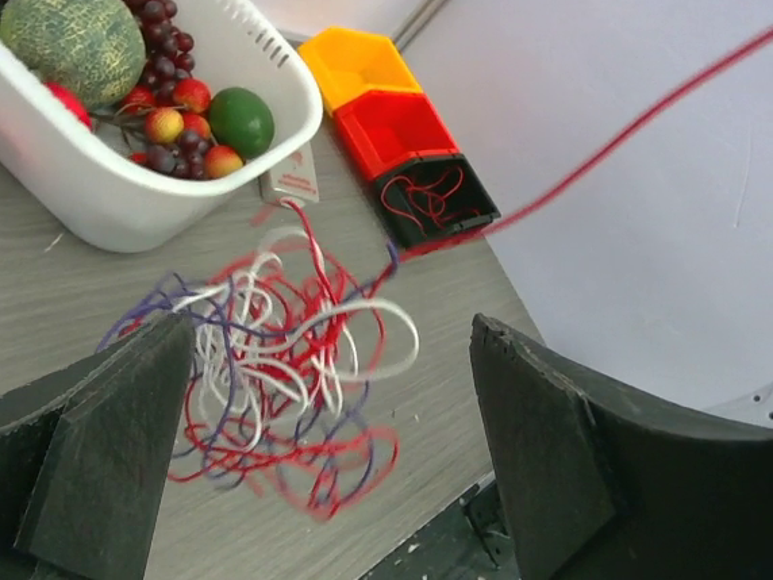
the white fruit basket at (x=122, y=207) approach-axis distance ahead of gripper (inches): 8.3
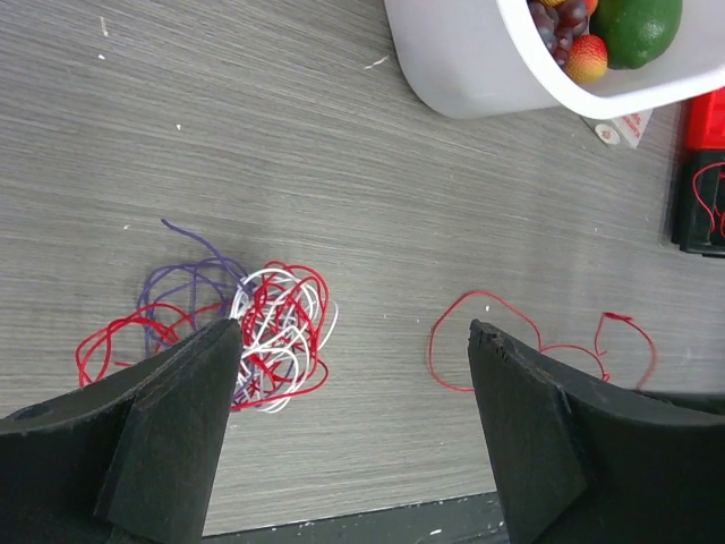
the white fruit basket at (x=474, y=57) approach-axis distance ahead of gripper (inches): 7.5
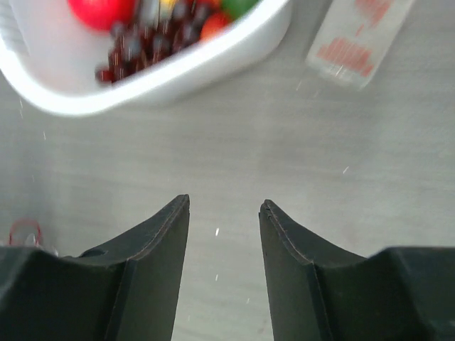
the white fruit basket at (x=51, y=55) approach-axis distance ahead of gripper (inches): 7.1
